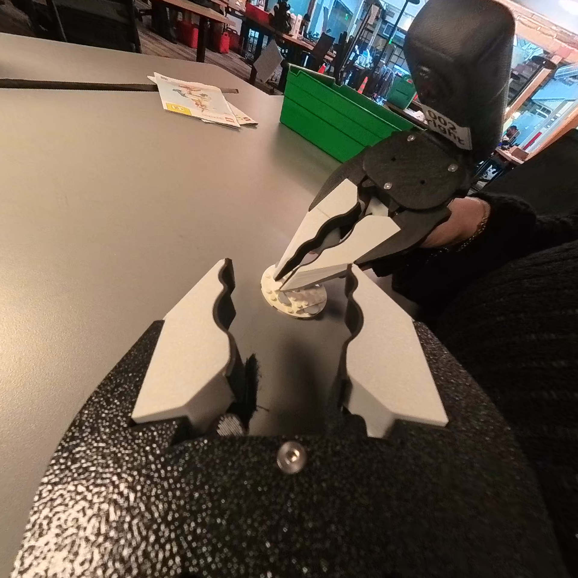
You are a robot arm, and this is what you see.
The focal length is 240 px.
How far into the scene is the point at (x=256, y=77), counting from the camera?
around 400.4 cm
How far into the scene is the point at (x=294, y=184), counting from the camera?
around 37.9 cm
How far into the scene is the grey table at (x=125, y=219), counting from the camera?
around 21.1 cm
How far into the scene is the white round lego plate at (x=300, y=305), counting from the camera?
around 21.2 cm
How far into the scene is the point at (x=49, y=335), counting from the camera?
around 13.6 cm
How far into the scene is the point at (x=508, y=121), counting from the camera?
around 479.2 cm
